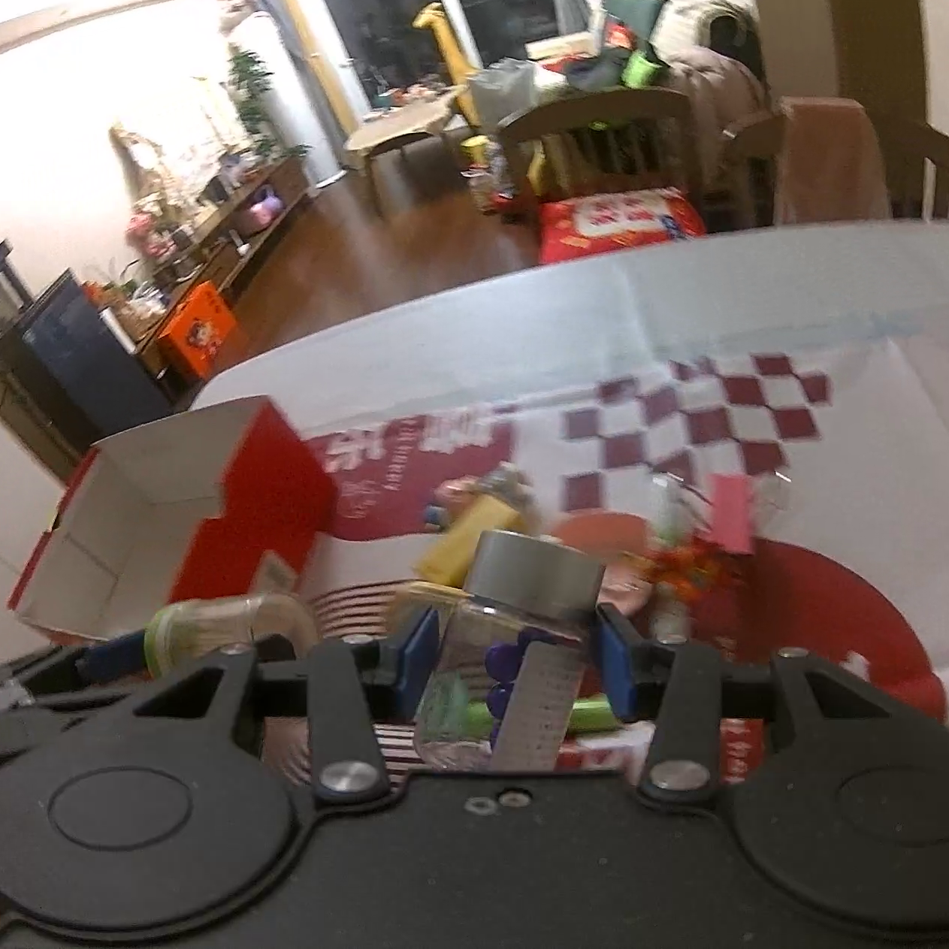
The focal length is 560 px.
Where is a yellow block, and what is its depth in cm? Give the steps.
Position in the image: (446, 563)
Edge pixels: (426, 580), (508, 505)
Apparent span = √((508 − 426)² + (580 − 505)²) = 111 px
Physical span ≈ 7.0 cm
Depth = focal length × physical span / apparent span = 560 × 7.0 / 111 = 35.3 cm
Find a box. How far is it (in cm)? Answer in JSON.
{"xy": [179, 479], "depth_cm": 50.0}
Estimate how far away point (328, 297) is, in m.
2.48
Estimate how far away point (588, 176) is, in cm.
161.4
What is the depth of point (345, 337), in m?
0.63
